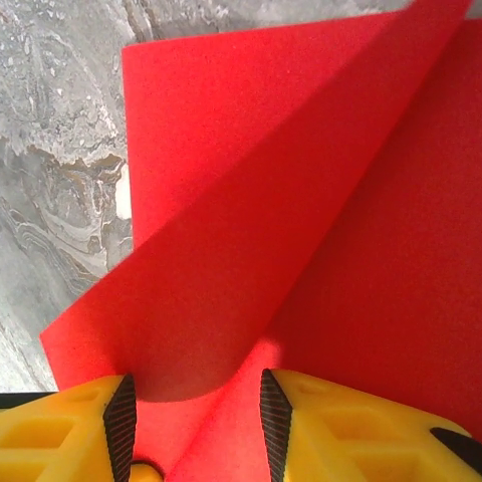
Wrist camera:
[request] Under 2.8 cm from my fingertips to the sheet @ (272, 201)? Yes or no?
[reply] No.
